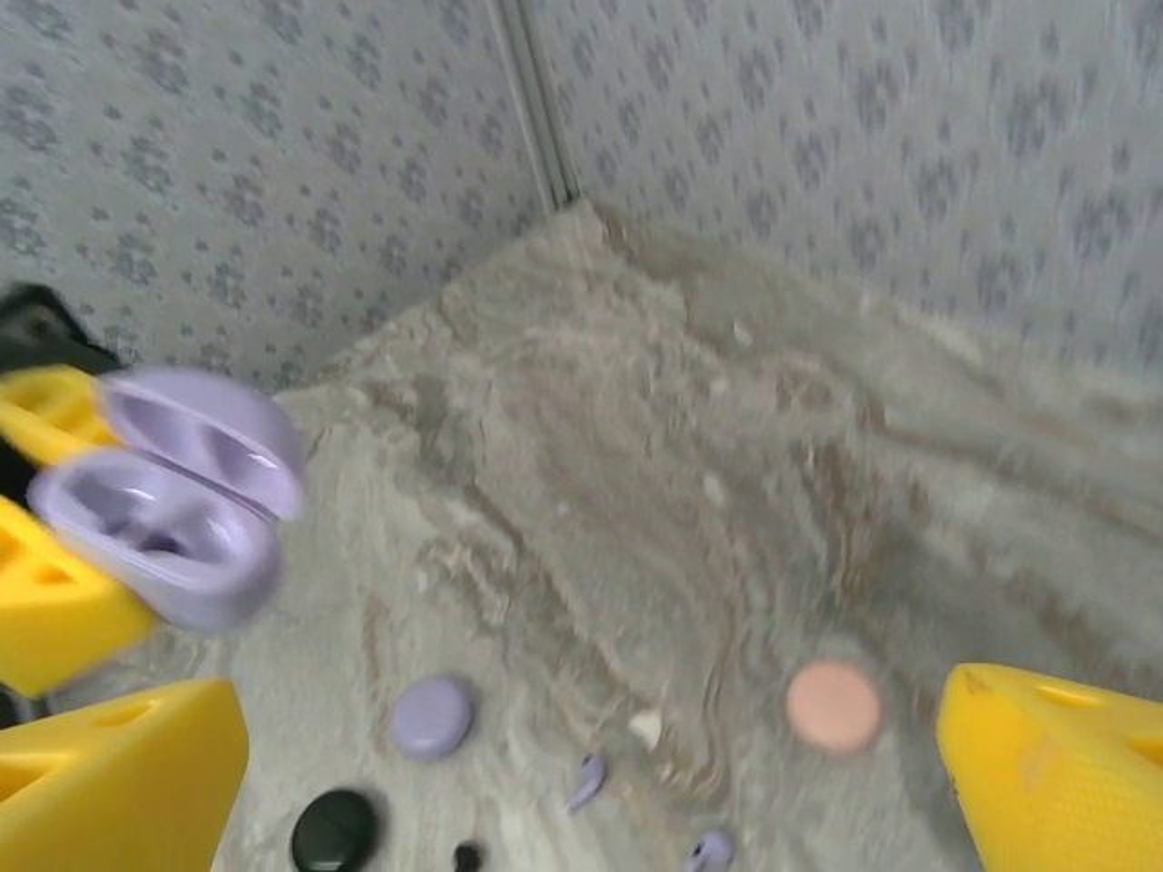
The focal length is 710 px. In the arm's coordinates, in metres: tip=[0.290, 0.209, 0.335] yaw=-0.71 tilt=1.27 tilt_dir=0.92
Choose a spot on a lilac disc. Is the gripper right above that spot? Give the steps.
Lilac disc: at (433, 709)
Where the gripper would land: below the picture
Error right in the picture ≈ -0.157 m
Error up in the picture ≈ 0.159 m
Picture right, in the arm's axes = (cos(yaw), sin(yaw)) = (cos(-0.71), sin(-0.71)) = (0.758, -0.652)
Picture up, in the arm's axes = (-sin(yaw), cos(yaw)) = (0.652, 0.758)
Move = error right * picture right + error up * picture up = -0.157 * (0.758, -0.652) + 0.159 * (0.652, 0.758) = (-0.015, 0.223) m
New position = tip + move = (0.290, 0.209) + (-0.015, 0.223) = (0.275, 0.432) m
Distance to move = sqrt((-0.015)^2 + 0.223^2) = 0.224 m
Lined up (within 0.02 m)? 0.224 >= 0.02, so no
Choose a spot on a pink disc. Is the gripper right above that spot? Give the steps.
Pink disc: at (833, 700)
Where the gripper would land: below the picture
Error right in the picture ≈ 0.074 m
Error up in the picture ≈ 0.138 m
Picture right, in the arm's axes = (cos(yaw), sin(yaw)) = (cos(-0.71), sin(-0.71)) = (0.758, -0.652)
Picture up, in the arm's axes = (-sin(yaw), cos(yaw)) = (0.652, 0.758)
Move = error right * picture right + error up * picture up = 0.074 * (0.758, -0.652) + 0.138 * (0.652, 0.758) = (0.146, 0.056) m
New position = tip + move = (0.290, 0.209) + (0.146, 0.056) = (0.436, 0.265) m
Distance to move = sqrt(0.146^2 + 0.056^2) = 0.156 m
Lined up (within 0.02 m)? 0.156 >= 0.02, so no
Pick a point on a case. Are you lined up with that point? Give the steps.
Case: at (175, 509)
Where the gripper would land: below the picture
Error right in the picture ≈ -0.082 m
Error up in the picture ≈ 0.048 m
Picture right, in the arm's axes = (cos(yaw), sin(yaw)) = (cos(-0.71), sin(-0.71)) = (0.758, -0.652)
Picture up, in the arm's axes = (-sin(yaw), cos(yaw)) = (0.652, 0.758)
Move = error right * picture right + error up * picture up = -0.082 * (0.758, -0.652) + 0.048 * (0.652, 0.758) = (-0.031, 0.090) m
New position = tip + move = (0.290, 0.209) + (-0.031, 0.090) = (0.259, 0.299) m
Distance to move = sqrt((-0.031)^2 + 0.090^2) = 0.095 m
Lined up (within 0.02 m)? 0.095 >= 0.02, so no
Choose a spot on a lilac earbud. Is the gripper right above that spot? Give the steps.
Lilac earbud: at (595, 762)
Where the gripper would land: below the picture
Error right in the picture ≈ -0.060 m
Error up in the picture ≈ 0.124 m
Picture right, in the arm's axes = (cos(yaw), sin(yaw)) = (cos(-0.71), sin(-0.71)) = (0.758, -0.652)
Picture up, in the arm's axes = (-sin(yaw), cos(yaw)) = (0.652, 0.758)
Move = error right * picture right + error up * picture up = -0.060 * (0.758, -0.652) + 0.124 * (0.652, 0.758) = (0.035, 0.133) m
New position = tip + move = (0.290, 0.209) + (0.035, 0.133) = (0.325, 0.342) m
Distance to move = sqrt(0.035^2 + 0.133^2) = 0.138 m
Lined up (within 0.02 m)? 0.138 >= 0.02, so no
